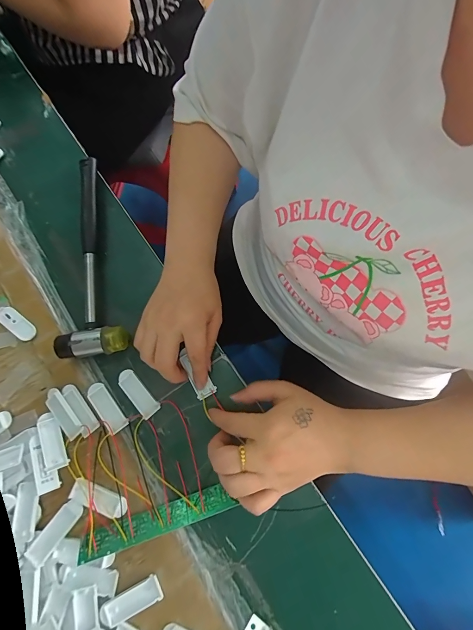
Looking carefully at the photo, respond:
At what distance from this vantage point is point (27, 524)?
29.9 cm

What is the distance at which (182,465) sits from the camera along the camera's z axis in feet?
1.06

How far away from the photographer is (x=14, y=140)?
16.96 inches

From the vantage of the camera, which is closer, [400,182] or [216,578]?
[400,182]

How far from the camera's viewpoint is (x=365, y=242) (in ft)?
0.73

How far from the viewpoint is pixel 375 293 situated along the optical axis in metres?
0.25

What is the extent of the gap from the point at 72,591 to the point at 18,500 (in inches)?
3.85

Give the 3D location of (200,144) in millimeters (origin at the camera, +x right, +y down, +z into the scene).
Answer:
(-40, -186, 339)

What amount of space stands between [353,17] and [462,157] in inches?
3.87

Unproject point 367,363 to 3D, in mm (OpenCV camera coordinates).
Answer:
(167, 62, 398)

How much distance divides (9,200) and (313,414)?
455 mm

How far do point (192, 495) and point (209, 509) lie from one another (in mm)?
23

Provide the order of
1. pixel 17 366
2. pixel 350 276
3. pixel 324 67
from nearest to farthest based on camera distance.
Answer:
pixel 324 67
pixel 350 276
pixel 17 366

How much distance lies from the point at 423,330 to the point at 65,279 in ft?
1.25

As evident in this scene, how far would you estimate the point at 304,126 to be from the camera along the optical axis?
22.5cm

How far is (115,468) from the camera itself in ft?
1.05

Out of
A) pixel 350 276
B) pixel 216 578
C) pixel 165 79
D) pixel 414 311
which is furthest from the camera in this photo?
pixel 165 79

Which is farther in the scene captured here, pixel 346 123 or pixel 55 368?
pixel 55 368

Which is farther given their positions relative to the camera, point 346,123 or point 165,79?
point 165,79

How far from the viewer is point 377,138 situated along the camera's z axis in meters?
0.20

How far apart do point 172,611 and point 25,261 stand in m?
0.40

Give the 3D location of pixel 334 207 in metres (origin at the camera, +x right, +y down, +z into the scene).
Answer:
(0.076, -0.083, 0.240)

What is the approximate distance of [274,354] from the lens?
773 mm
